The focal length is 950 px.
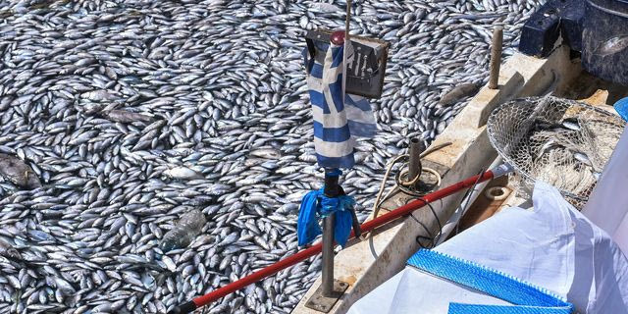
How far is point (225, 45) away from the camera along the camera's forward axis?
29.5 ft

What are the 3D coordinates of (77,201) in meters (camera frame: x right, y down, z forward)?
(-1.71, 0.32, 6.85)

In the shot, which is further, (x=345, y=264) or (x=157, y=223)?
(x=157, y=223)

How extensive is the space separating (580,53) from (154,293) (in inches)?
167

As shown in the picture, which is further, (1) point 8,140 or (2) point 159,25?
(2) point 159,25

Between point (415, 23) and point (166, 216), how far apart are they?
3836mm

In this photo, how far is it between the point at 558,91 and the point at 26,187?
4.36m

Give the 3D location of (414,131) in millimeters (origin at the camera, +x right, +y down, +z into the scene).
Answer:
(813, -202, 7656)

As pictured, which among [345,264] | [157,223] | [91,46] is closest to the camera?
[345,264]

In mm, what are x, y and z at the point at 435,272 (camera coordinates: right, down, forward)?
(536, 510, 4195)

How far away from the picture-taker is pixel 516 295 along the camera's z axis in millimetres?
4121

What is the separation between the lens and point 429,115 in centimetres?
789

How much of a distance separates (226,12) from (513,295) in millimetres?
6164

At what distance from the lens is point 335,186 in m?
4.62

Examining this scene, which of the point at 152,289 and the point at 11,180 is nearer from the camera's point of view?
the point at 152,289

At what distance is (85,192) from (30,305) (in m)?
1.25

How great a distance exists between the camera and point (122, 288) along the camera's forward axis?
6.00 meters

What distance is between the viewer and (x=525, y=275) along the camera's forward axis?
426 cm

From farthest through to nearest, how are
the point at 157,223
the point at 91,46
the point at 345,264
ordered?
the point at 91,46 > the point at 157,223 > the point at 345,264

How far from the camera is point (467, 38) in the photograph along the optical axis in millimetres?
9102

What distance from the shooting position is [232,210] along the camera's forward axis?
669cm

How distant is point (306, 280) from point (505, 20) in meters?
4.45

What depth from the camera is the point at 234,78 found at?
8414 mm
